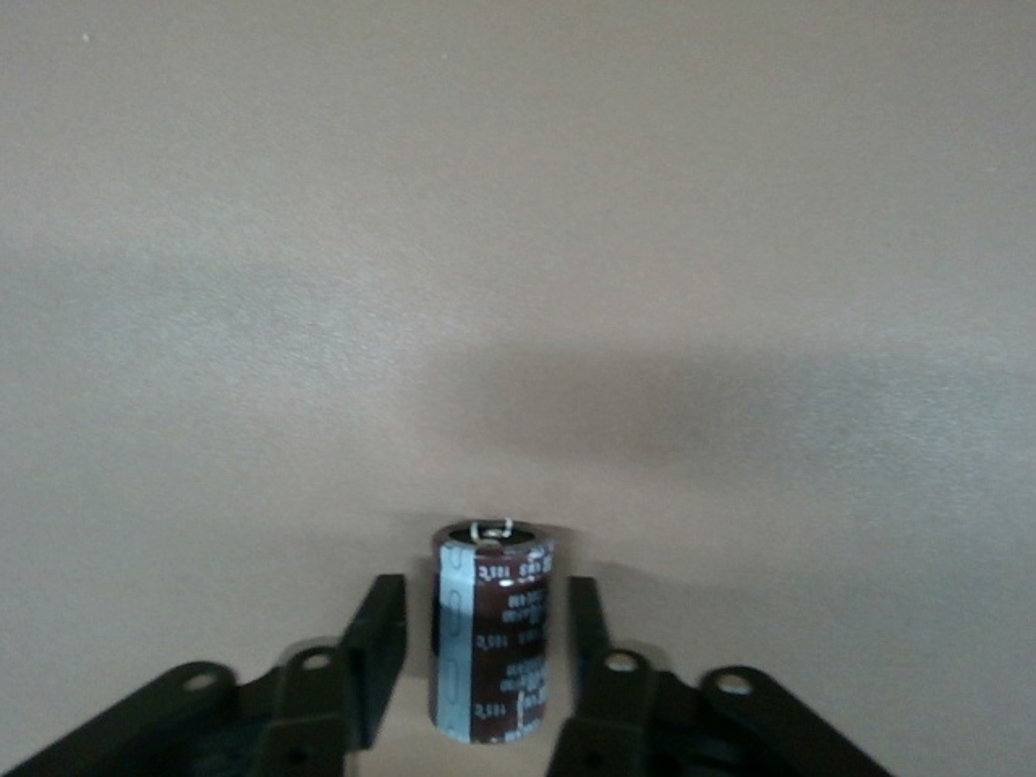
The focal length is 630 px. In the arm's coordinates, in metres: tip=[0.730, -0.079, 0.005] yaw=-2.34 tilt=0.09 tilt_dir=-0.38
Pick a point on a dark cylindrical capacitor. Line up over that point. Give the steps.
Dark cylindrical capacitor: pixel (494, 565)
Going straight down, the gripper lands at: (483, 632)
Offset right in the image ≈ 0.005 m
Offset up in the image ≈ 0.023 m
Image right, in the arm's axes = (cos(yaw), sin(yaw)) = (cos(-2.34), sin(-2.34)) = (-0.696, -0.718)
Image up, in the arm's axes = (-sin(yaw), cos(yaw)) = (0.718, -0.696)
Move = offset right * image right + offset up * image up = 0.005 * (-0.696, -0.718) + 0.023 * (0.718, -0.696) = (0.013, -0.020) m
Target = tip + move = (0.730, -0.079) + (0.013, -0.020) = (0.743, -0.099) m
Length of the move = sqrt(0.013^2 + (-0.020)^2) = 0.024 m
Lined up to begin with (within 0.02 m)? 0.024 >= 0.02, so no
